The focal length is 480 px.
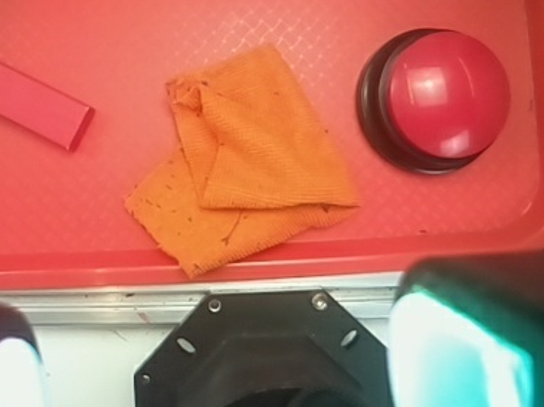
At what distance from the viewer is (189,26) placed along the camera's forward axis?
30.0 cm

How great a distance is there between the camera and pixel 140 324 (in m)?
0.298

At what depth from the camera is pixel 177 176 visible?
0.293m

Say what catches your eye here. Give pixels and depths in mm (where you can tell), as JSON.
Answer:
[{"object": "block", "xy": [16, 95], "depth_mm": 282}, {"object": "button", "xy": [441, 98]}]

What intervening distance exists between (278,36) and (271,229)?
0.413 ft

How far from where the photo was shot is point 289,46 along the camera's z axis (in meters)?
0.307

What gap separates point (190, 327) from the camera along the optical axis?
0.932 ft

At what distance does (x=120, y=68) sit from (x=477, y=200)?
250 mm

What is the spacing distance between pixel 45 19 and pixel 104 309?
0.194 meters

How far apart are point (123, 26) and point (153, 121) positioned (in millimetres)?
67

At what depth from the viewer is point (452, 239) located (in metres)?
0.316

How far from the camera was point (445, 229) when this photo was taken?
32.1 centimetres

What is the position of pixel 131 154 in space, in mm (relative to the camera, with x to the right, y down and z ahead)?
(-90, -31, 298)

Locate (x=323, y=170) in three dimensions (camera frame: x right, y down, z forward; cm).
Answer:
(3.2, -2.0, 29.8)

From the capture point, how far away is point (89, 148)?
295 mm
